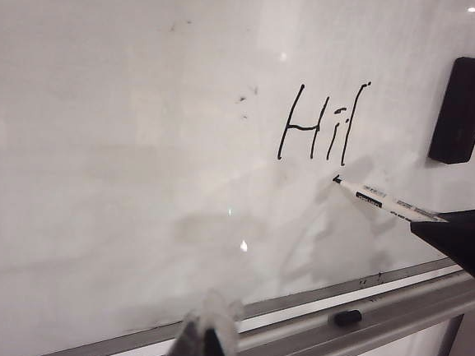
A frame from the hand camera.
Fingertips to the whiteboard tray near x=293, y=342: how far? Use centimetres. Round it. 38
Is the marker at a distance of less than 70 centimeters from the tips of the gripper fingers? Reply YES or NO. YES
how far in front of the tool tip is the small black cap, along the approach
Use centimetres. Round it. 27
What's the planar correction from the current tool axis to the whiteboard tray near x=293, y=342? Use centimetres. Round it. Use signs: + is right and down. 8, 29
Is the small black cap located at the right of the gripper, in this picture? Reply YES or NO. YES
